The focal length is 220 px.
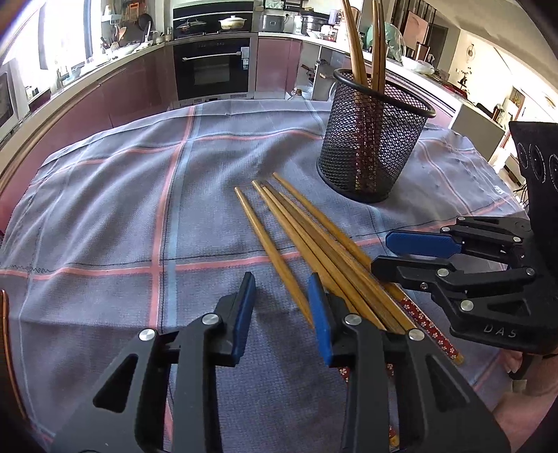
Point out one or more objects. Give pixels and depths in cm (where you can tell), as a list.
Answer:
- black mesh holder (369,146)
- checked cloth (139,208): 14.8 cm
- oven (212,70): 164.5 cm

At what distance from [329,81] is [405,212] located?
1.640 meters

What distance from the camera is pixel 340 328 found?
7.6 cm

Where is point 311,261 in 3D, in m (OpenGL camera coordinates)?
(0.020, -0.023, -0.138)

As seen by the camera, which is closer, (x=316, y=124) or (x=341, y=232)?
(x=341, y=232)

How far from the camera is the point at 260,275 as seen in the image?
13.1 cm

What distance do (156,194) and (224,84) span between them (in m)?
2.241

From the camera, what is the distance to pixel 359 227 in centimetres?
16.2

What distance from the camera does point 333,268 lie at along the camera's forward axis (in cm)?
13.4

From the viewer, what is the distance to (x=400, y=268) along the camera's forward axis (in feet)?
0.372

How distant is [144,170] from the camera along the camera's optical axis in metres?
0.174

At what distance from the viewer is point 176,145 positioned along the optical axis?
0.201 m

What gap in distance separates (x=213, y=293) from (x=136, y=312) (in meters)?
0.053

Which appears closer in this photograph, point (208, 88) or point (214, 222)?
point (214, 222)

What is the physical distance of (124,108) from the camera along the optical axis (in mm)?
770

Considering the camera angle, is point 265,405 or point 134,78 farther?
point 134,78

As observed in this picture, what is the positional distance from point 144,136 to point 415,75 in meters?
0.906

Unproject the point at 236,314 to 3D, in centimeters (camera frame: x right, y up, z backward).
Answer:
(-1.8, -3.7, -8.3)
